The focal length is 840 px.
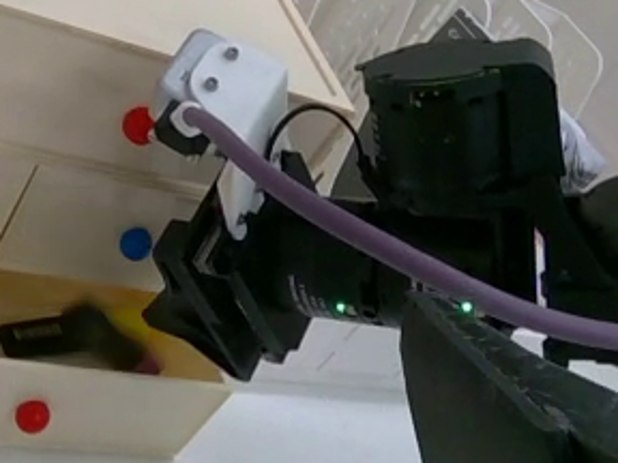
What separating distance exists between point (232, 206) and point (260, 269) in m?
0.032

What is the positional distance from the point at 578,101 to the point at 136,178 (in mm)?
493

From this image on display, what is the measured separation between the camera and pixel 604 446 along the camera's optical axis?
8.1 centimetres

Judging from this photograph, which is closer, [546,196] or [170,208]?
[546,196]

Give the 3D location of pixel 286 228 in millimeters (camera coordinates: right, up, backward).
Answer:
(-11, 1, -368)

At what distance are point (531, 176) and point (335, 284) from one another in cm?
9.4

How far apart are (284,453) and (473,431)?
19.91 inches

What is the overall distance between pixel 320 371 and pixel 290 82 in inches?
11.28

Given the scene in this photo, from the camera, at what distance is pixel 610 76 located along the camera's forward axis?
108.0cm

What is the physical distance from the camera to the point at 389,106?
31.1 centimetres

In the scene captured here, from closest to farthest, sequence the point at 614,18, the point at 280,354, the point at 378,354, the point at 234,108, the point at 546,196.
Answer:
1. the point at 546,196
2. the point at 234,108
3. the point at 280,354
4. the point at 378,354
5. the point at 614,18

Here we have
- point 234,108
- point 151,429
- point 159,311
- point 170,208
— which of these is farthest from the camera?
point 151,429

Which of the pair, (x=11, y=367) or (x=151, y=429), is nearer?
(x=11, y=367)

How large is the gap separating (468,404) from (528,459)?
0.022 metres

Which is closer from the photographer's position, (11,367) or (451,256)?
(451,256)

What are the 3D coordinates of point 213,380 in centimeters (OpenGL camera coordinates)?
(-5.9, -9.1, -51.4)

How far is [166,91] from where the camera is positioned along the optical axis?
1.073ft

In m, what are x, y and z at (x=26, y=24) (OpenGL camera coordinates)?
(-0.123, 0.091, -0.355)

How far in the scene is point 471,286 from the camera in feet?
0.958

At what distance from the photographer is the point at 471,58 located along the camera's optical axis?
311 millimetres

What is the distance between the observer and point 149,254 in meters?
0.492

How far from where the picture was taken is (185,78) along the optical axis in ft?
1.081

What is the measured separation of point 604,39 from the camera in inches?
40.65
